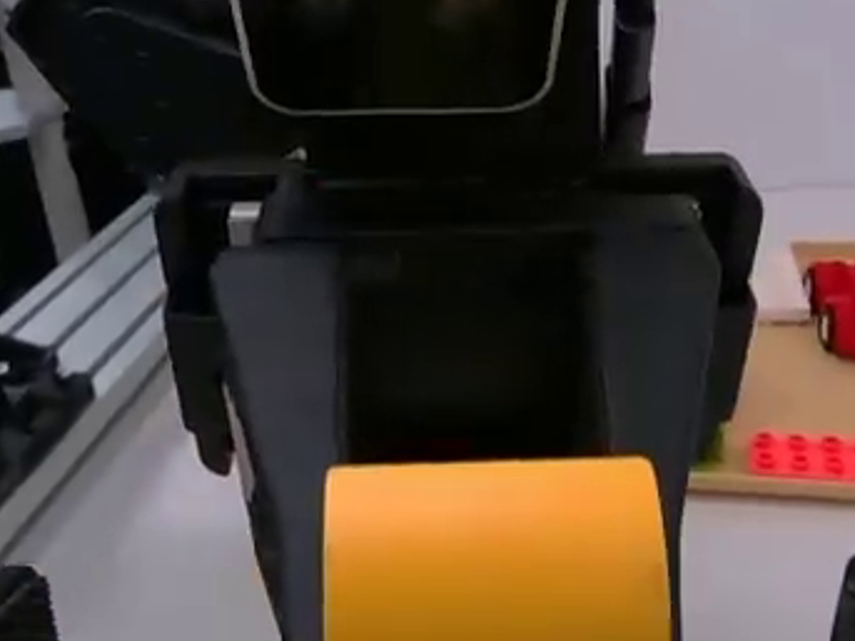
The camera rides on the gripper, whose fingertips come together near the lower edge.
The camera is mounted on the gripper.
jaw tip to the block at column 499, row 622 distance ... 11 millimeters
